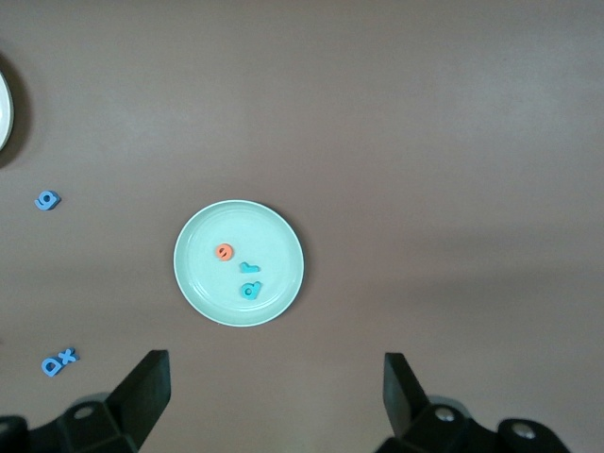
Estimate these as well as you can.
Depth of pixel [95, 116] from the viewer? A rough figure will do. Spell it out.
fifty-five centimetres
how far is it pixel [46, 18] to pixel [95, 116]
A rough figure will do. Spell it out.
fifteen centimetres
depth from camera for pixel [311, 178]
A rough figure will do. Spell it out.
fifty-five centimetres
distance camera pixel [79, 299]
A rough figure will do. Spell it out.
sixty centimetres
